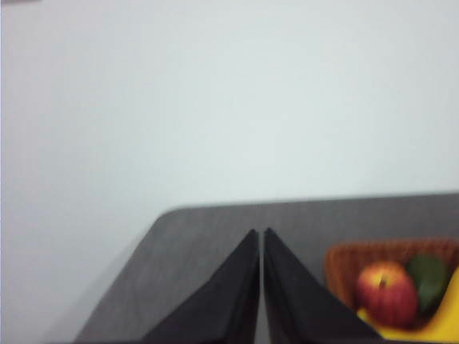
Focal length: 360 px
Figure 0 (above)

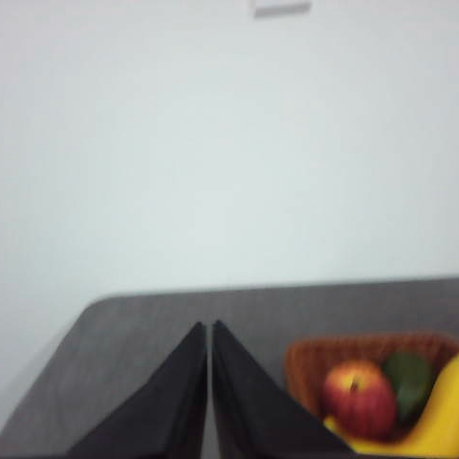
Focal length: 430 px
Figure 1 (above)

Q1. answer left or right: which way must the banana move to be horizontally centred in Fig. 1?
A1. Left.

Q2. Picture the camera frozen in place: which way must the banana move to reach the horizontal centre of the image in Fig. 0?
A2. Left.

